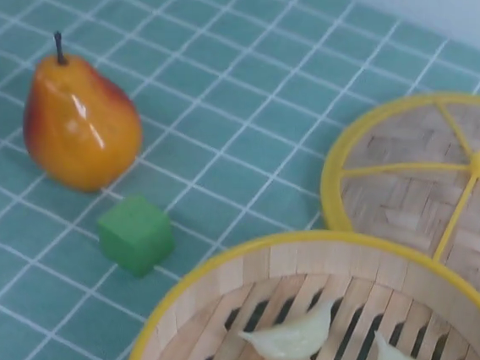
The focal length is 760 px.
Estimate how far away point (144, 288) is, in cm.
53.1
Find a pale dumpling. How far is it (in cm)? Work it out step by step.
Location: (288, 341)
Edges: (287, 321), (302, 359)
Span in the image = sqrt((302 - 287)^2 + (359 - 321)^2) = 41 px
Actual span: about 2.5 cm
Depth = focal length * actual span / span in the image = 760 * 2.5 / 41 = 46.3 cm
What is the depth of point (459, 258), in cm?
51.7
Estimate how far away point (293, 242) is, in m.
0.472
